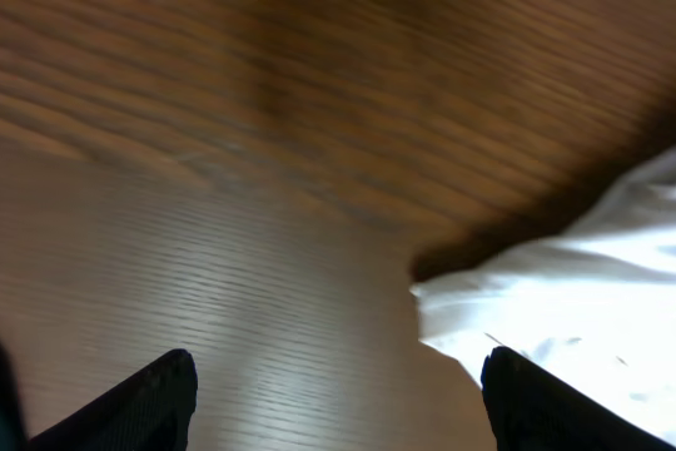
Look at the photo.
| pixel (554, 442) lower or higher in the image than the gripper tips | Lower |
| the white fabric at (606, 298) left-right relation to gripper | Right |
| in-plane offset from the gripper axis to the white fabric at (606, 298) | 13.4 centimetres right; 5.0 centimetres down |
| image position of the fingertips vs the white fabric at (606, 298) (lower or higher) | Lower |
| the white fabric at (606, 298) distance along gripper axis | 9.5 centimetres |
